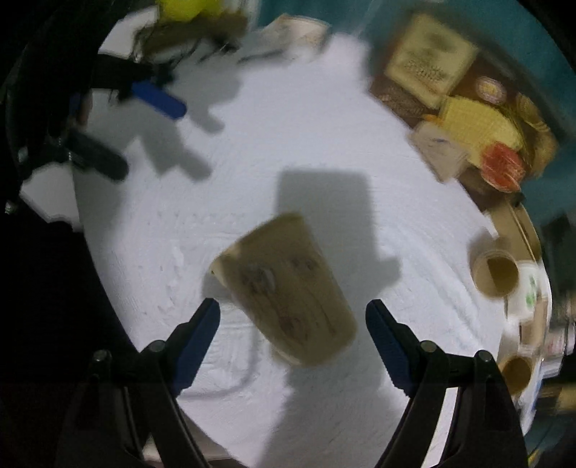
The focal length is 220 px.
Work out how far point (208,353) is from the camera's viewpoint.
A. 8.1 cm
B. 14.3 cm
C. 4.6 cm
B. 14.3 cm
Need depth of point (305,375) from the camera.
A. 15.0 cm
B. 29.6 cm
A. 15.0 cm
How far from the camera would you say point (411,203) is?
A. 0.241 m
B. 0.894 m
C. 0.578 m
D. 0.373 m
A. 0.241 m
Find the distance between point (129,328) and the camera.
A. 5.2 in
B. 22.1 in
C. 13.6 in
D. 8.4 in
A. 5.2 in
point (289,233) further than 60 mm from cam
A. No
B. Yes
B. Yes
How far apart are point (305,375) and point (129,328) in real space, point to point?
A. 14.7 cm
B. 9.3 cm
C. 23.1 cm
A. 14.7 cm
